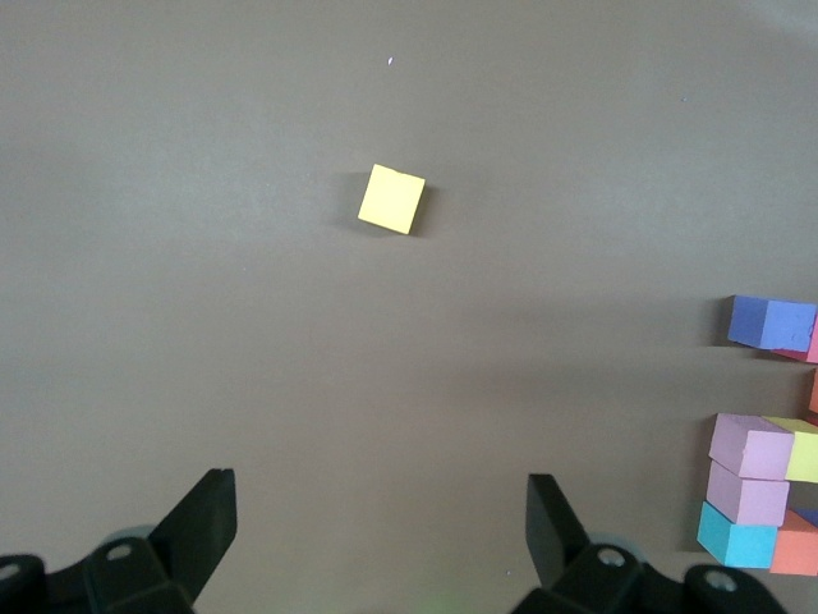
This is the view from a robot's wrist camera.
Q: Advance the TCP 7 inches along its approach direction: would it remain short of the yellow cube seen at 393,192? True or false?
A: True.
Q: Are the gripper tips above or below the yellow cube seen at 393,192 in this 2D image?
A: Below.
